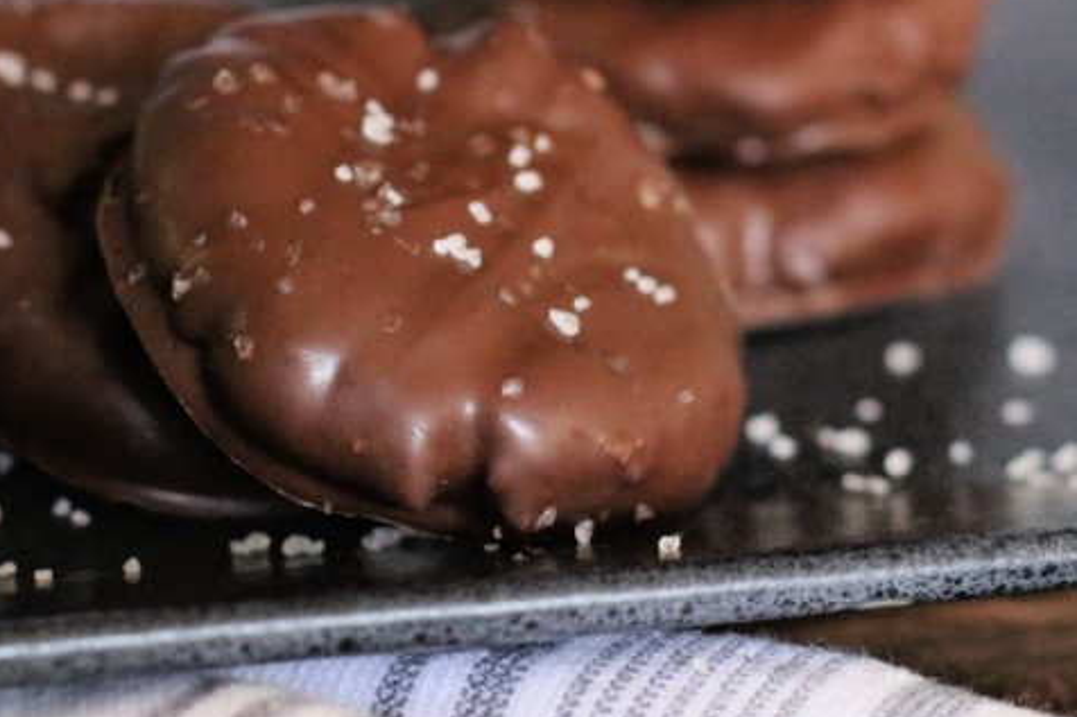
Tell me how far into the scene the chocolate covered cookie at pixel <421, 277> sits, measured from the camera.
32.1 cm
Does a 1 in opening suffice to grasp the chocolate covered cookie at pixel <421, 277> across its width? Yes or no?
no
